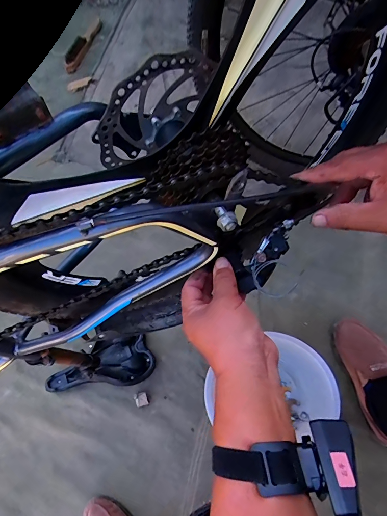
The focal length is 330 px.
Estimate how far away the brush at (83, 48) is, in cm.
112.5
